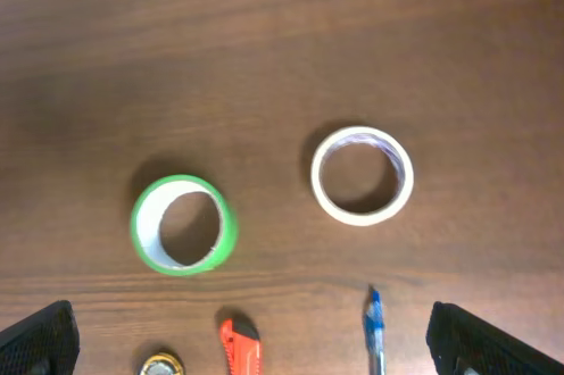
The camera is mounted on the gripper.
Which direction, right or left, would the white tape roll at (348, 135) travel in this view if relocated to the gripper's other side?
Left.
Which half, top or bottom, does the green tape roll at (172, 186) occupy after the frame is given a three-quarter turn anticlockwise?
Top.
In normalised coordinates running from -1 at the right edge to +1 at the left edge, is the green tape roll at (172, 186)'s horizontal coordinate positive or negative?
Positive.
